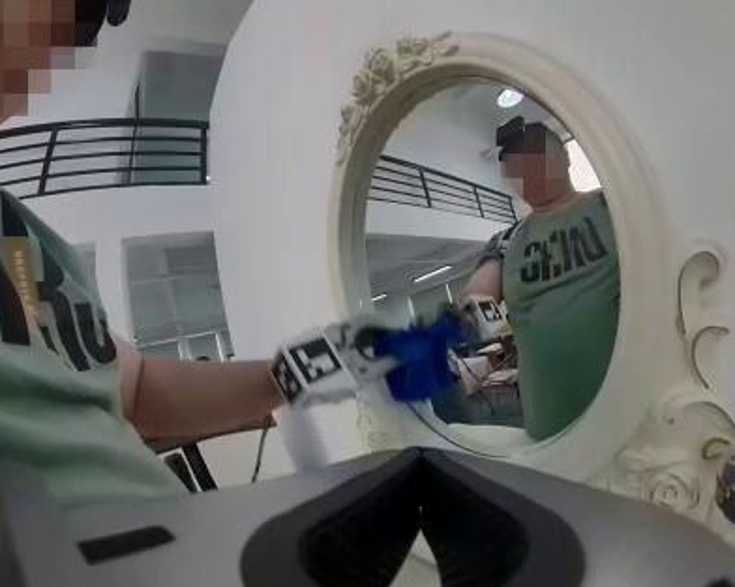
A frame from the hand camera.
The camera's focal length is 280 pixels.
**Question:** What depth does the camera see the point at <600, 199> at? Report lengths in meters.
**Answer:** The point at <600, 199> has a depth from the camera of 0.200 m.

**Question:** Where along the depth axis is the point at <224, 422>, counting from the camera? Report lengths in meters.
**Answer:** Seen from the camera, the point at <224, 422> lies at a depth of 0.380 m.

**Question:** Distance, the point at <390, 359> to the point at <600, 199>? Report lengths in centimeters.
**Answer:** Measured point to point, the point at <390, 359> and the point at <600, 199> are 31.4 cm apart.

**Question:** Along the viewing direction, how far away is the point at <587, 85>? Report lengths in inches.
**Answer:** The camera sees the point at <587, 85> at a depth of 7.1 in.

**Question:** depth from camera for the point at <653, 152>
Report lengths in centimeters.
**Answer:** The distance between the lens and the point at <653, 152> is 14.9 cm.

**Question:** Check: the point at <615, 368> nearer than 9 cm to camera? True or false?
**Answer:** False

